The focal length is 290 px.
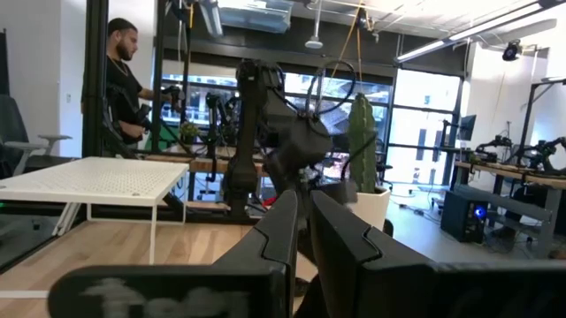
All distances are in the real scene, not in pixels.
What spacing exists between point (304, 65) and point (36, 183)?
4.462 metres

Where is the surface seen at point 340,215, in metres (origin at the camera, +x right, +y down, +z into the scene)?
(0.017, 0.017, 0.083)

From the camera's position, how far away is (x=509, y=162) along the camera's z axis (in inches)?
134.19

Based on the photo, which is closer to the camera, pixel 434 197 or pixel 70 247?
pixel 70 247

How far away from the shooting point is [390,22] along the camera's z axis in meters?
4.258

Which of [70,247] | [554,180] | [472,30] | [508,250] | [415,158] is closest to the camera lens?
[70,247]

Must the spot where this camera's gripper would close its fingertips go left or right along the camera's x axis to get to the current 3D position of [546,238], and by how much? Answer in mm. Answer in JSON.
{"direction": "right", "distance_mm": 2428}

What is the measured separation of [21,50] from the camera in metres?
2.914

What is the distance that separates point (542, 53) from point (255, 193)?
4999mm

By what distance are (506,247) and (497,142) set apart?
119.6 cm

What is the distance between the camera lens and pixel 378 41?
4.647m

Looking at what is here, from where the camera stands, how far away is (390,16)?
163.37 inches

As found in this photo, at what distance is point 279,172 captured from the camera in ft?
1.385

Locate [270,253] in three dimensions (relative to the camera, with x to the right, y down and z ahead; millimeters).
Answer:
(-2, 21, 62)

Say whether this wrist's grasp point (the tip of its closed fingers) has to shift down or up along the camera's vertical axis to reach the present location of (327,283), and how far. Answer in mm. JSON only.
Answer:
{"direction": "down", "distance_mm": 19}

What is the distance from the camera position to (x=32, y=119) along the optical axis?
9.750 ft

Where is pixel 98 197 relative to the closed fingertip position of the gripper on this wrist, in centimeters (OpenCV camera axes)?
(-26.1, 3.7, 28.5)

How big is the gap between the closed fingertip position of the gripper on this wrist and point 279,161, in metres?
0.301

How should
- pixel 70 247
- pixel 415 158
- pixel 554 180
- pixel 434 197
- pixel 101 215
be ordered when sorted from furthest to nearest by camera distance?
pixel 415 158
pixel 434 197
pixel 554 180
pixel 101 215
pixel 70 247

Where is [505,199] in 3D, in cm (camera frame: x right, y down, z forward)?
(237.0, 44.5, 301.1)

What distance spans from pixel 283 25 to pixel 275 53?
1.557 feet

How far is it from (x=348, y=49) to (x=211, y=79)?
7.350 ft

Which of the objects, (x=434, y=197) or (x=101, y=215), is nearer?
(x=101, y=215)

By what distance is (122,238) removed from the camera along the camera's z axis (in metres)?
0.608

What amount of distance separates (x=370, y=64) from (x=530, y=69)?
2151 mm

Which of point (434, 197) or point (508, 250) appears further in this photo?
point (434, 197)

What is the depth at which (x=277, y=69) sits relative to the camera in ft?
1.953
